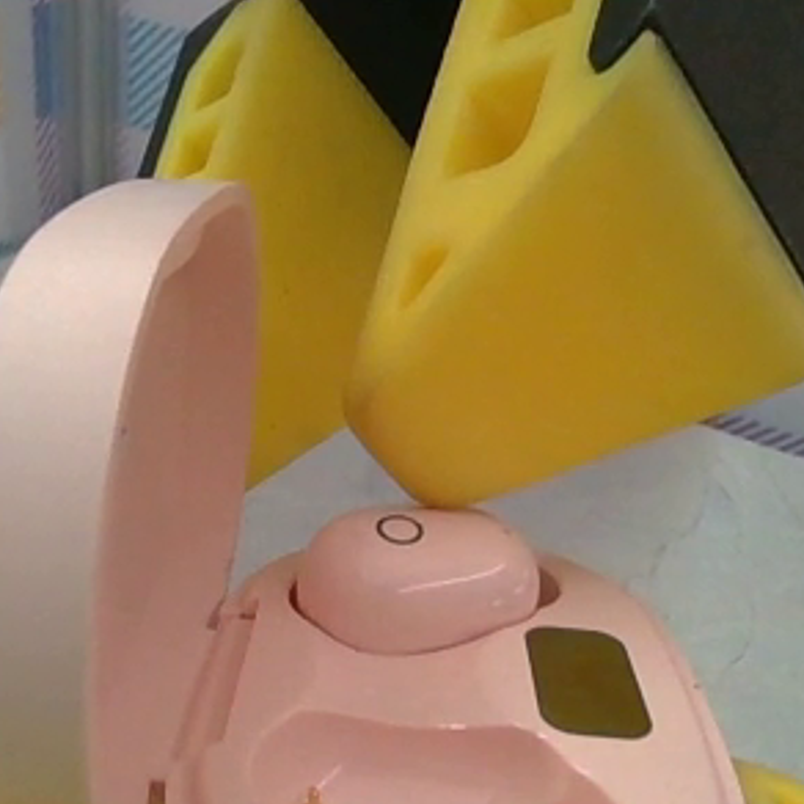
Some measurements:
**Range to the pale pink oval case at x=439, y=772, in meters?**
The pale pink oval case at x=439, y=772 sits 0.076 m from the camera.

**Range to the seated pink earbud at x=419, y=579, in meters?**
Seen from the camera, the seated pink earbud at x=419, y=579 lies at a depth of 0.087 m.

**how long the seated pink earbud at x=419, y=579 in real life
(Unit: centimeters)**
Tip to tip, the seated pink earbud at x=419, y=579 measures about 2.1 cm.

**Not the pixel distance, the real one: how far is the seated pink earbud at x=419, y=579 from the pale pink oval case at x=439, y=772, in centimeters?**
Measured point to point, the seated pink earbud at x=419, y=579 and the pale pink oval case at x=439, y=772 are 1.7 cm apart.

